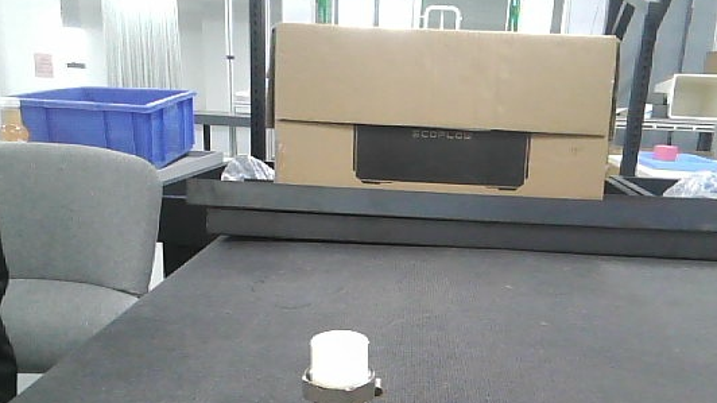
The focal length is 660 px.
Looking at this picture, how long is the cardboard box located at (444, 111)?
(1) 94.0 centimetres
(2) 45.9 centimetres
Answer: 2
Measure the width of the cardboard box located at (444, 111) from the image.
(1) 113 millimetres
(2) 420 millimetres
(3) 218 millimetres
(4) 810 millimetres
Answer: 3
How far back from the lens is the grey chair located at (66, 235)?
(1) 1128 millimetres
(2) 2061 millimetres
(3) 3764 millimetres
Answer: 1
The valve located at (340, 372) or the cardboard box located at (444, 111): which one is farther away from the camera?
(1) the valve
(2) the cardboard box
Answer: 2
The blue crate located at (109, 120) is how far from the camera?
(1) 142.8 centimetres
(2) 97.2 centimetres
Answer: 1
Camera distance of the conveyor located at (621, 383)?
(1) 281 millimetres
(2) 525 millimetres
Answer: 2
